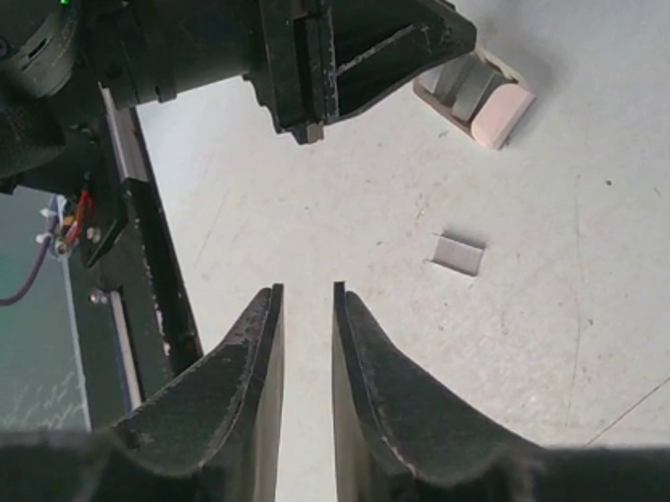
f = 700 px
I'd like the distance from the camera to pixel column 579, row 317. (in centimetres) Round it. Return JSON.
Answer:
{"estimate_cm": 27}
Estimate the camera's range to pixel column 145, row 29. (in centimetres) Round it. Return JSON.
Answer:
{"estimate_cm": 22}
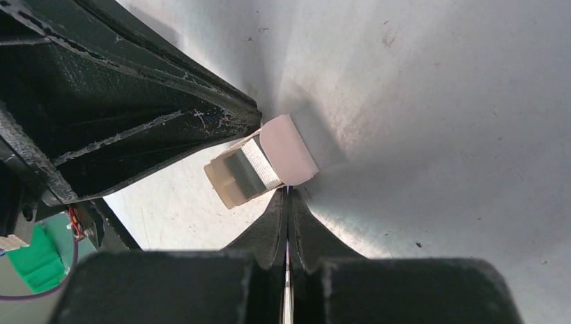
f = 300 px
I'd like the distance from the camera to pixel column 362, row 208. (in centimetres) Round it. Return JSON.
Answer:
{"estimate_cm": 13}
Estimate the camera's range to pixel column 282, row 99. (in centimetres) Round it. Return JSON.
Answer:
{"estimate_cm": 14}
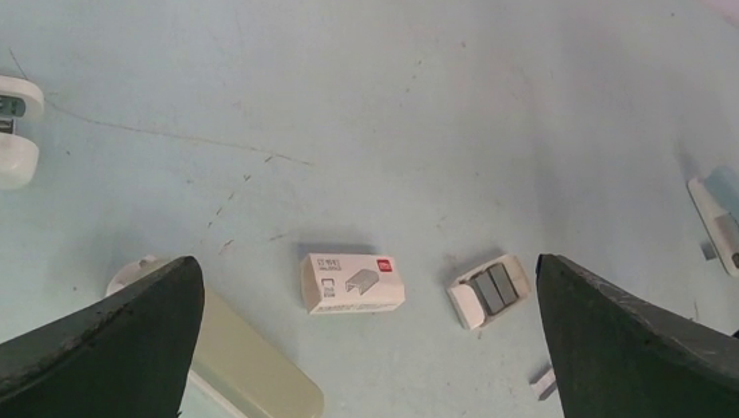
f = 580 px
I'd like the distance from the camera to pixel column 63, row 299. (in centimetres) Round it. Return JSON.
Answer:
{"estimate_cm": 26}
Estimate the camera's range to pixel column 663, row 409. (in centimetres) Round it. Return JSON.
Answer:
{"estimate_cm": 9}
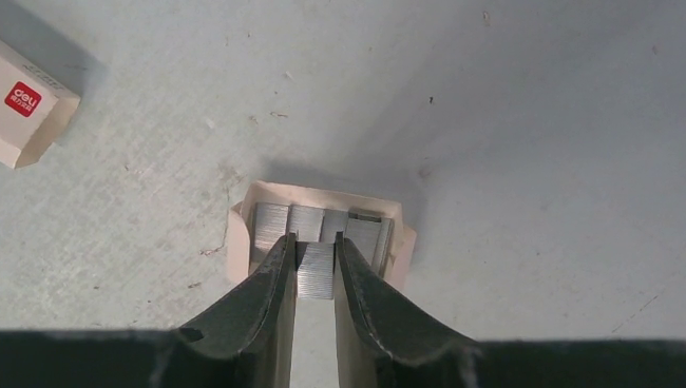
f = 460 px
I'd like the distance from the camera to pixel column 44, row 149. (in centimetres) Round it. Return JSON.
Answer:
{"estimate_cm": 15}
Estimate the camera's range to pixel column 399, row 104. (in centimetres) Round it. Return JSON.
Answer:
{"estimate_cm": 16}
